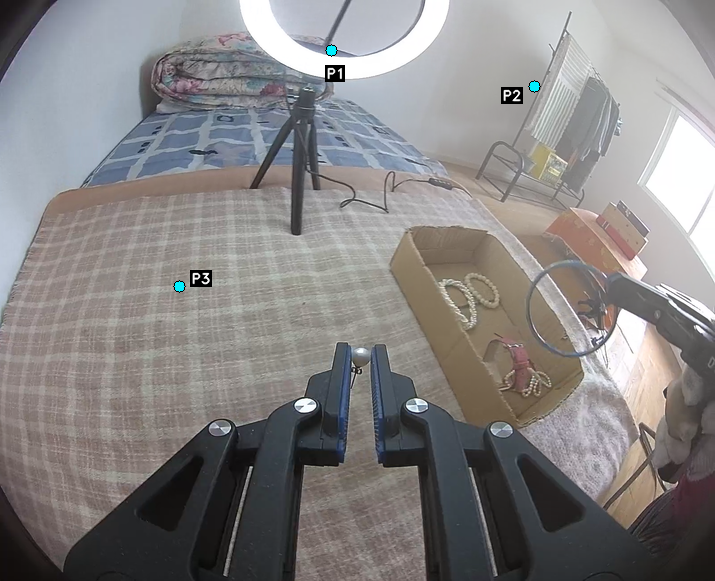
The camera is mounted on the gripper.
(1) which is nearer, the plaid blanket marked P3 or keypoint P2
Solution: It looks like the plaid blanket marked P3 is nearer.
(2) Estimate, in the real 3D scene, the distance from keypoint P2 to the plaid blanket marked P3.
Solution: roughly 2.696m
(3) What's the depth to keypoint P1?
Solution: The depth is 0.248m.
